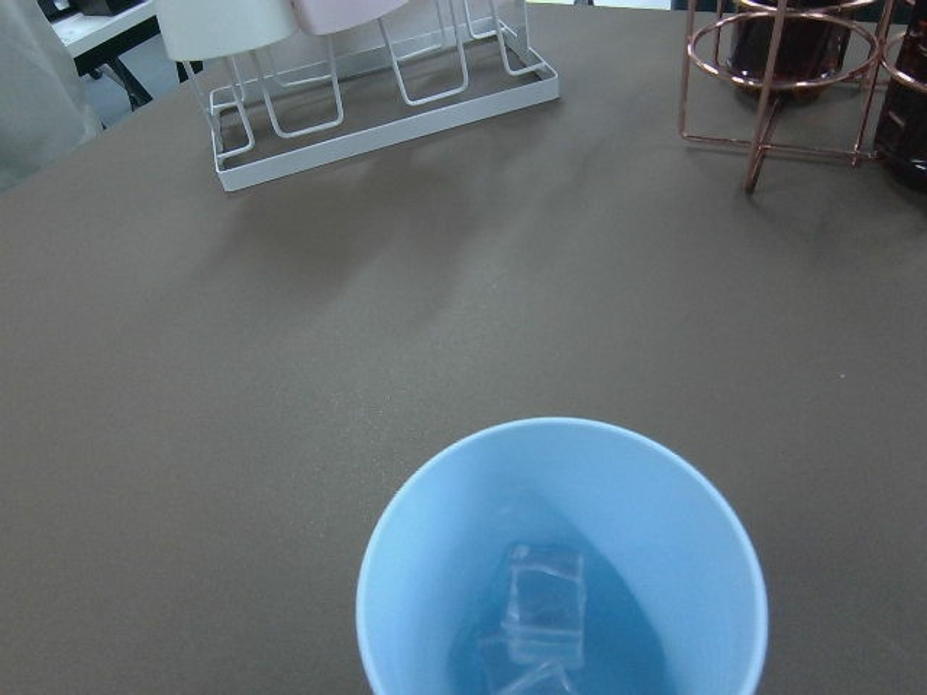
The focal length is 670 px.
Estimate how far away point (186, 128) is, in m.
0.495
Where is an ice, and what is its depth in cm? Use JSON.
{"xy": [545, 611], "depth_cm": 17.8}
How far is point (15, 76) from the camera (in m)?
0.931
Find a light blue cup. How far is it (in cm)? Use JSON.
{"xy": [674, 578], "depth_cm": 15.5}
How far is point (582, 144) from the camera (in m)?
0.397
